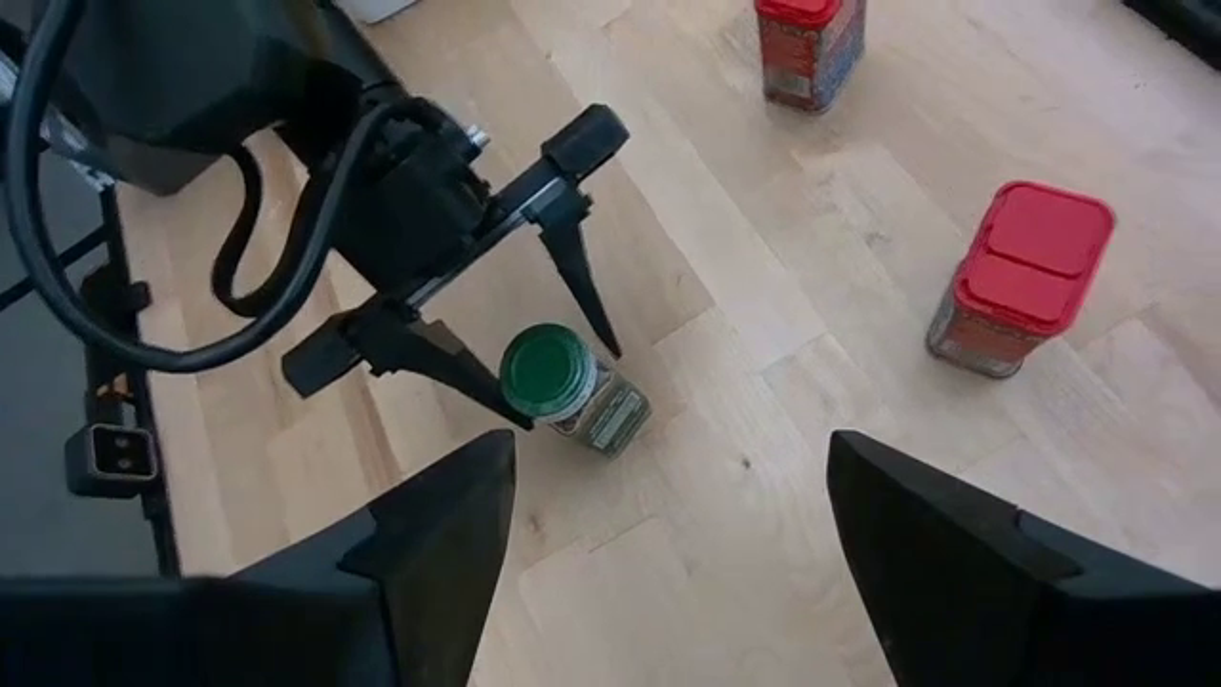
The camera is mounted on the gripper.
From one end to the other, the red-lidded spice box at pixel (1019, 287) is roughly 9.3 centimetres.
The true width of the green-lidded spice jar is 3.9 centimetres.
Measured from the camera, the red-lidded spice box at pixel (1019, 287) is 25.8 centimetres away.
